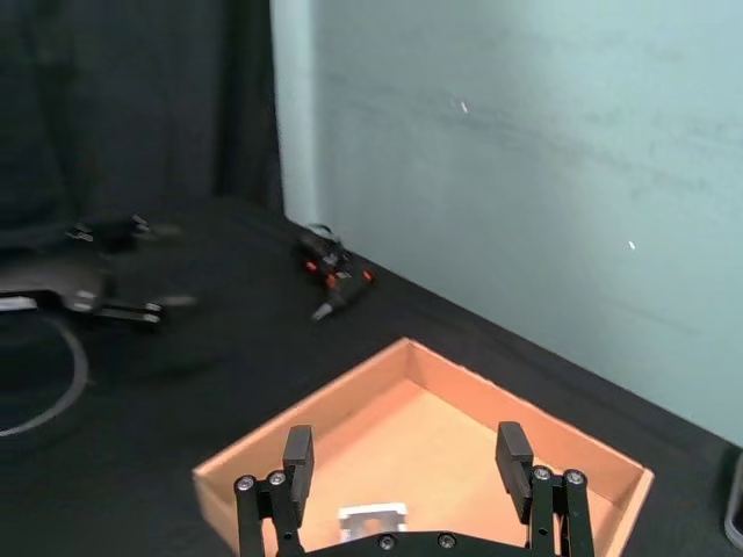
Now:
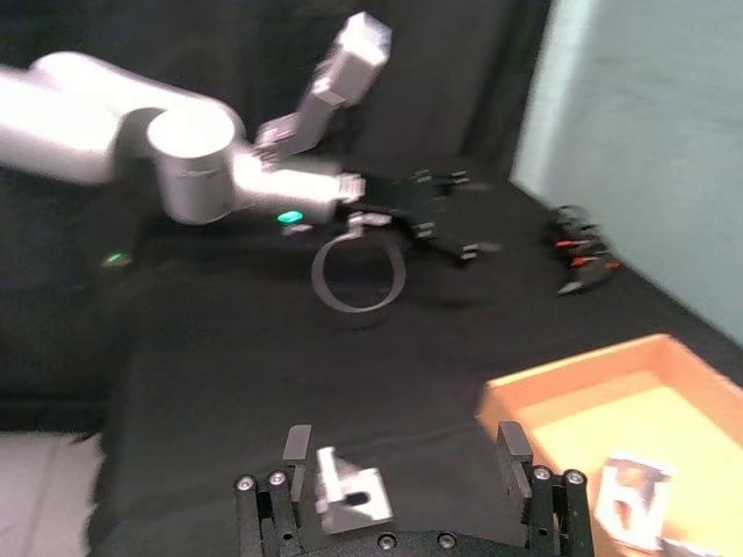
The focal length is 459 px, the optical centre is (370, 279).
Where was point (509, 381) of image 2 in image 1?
[224, 459]
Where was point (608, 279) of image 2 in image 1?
[363, 292]
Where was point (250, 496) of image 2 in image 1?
on the gripper
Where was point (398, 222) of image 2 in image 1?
[51, 300]
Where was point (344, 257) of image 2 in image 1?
[35, 350]
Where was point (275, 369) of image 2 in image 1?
out of view
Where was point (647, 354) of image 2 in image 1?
[398, 364]
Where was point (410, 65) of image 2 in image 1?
[125, 109]
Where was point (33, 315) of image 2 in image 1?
out of view
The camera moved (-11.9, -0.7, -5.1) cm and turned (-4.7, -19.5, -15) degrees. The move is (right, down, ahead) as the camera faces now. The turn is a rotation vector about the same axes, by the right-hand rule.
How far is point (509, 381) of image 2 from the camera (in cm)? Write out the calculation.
Match in image 1: (224, 459)
Lens distortion: small
Without the rotation = (224, 459) rotated by (4.7, 19.5, 15) degrees = (352, 387)
Disparity in x = 352 − 509 = -157 px
Pixels from centre = 352 − 370 = -18 px
Depth = (focal length × move right − pixels from centre × move ahead) ÷ disparity = (459 × (-11.9) − (-18) × (-5.1)) ÷ (-157) = (-5462.1 − 91.8) ÷ (-157) = -5553.9 ÷ (-157) = 35.4 cm
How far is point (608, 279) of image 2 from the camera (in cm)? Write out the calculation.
Match in image 1: (363, 292)
Lens distortion: small
Without the rotation = (363, 292) rotated by (4.7, 19.5, 15) degrees = (525, 273)
Disparity in x = 525 − 608 = -83 px
Pixels from centre = 525 − 370 = 155 px
Depth = (focal length × move right − pixels from centre × move ahead) ÷ disparity = (459 × (-11.9) − 155 × (-5.1)) ÷ (-83) = (-5462.1 − (-790.5)) ÷ (-83) = -4671.6 ÷ (-83) = 56.3 cm
